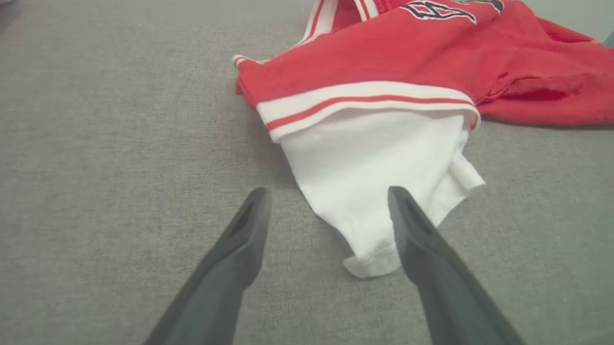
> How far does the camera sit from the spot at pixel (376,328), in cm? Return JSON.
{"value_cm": 13}
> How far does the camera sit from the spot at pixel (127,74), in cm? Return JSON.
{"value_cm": 20}
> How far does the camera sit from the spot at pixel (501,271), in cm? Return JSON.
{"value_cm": 15}
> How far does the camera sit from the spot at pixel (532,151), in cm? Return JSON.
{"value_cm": 20}
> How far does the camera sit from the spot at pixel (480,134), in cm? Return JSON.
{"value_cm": 21}
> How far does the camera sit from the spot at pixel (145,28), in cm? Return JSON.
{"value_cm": 23}
